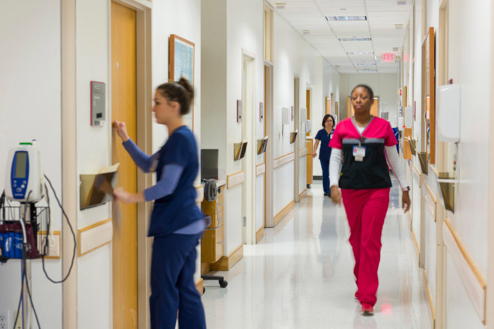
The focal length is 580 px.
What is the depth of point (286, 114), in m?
9.66
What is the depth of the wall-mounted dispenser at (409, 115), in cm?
847.7
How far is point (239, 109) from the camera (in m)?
6.62
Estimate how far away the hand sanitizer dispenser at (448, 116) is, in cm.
272.9
